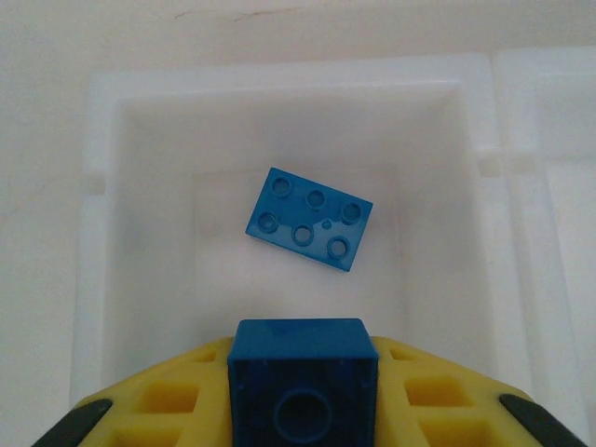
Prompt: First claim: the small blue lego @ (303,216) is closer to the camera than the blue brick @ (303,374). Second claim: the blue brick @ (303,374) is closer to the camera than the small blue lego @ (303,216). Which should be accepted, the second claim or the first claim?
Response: the second claim

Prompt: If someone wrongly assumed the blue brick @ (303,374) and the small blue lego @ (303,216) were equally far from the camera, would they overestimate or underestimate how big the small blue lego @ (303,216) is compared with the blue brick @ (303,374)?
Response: underestimate

